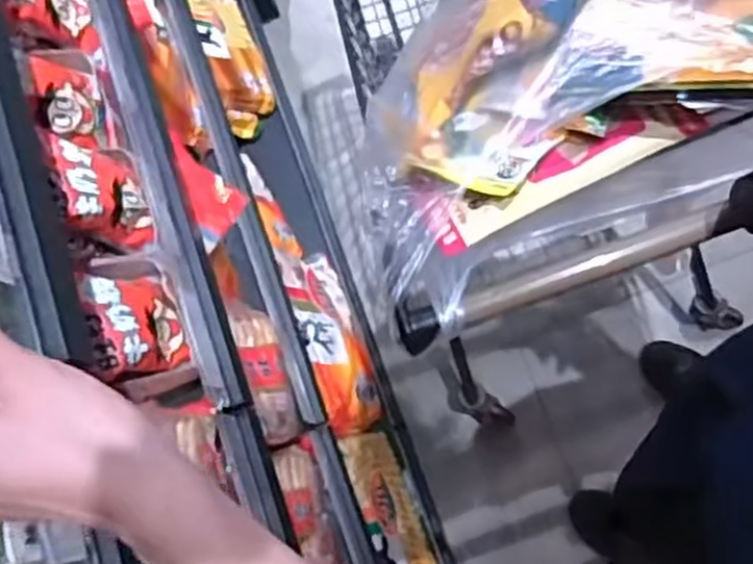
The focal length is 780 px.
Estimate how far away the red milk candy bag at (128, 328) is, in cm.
62.6
